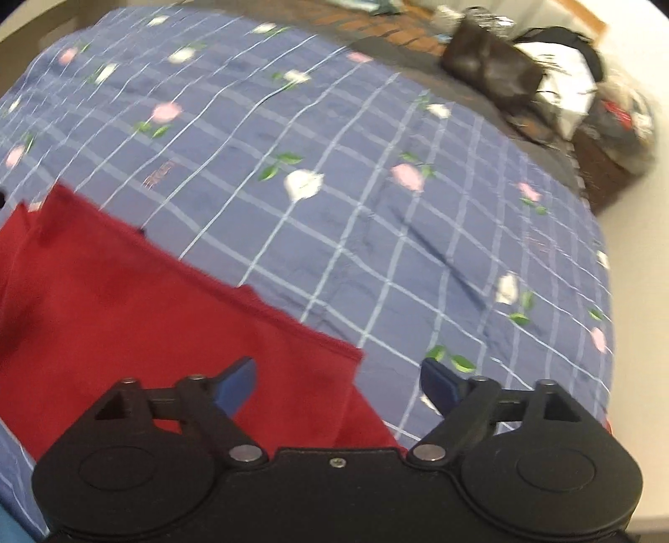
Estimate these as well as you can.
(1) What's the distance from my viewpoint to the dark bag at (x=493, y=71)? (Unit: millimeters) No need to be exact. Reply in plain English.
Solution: About 634 mm.
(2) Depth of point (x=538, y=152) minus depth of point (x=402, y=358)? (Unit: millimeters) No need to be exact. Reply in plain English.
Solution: 337 mm more distance.
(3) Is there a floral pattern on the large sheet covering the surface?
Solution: Yes, the sheet is printed with flowers and leaves.
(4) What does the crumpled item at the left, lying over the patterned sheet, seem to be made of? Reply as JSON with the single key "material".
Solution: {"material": "fabric"}
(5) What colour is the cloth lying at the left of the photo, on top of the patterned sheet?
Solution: The cloth is red.
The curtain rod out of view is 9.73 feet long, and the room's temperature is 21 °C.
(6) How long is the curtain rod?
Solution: The curtain rod is 9.73 feet long.
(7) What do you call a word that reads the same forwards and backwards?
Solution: A palindrome
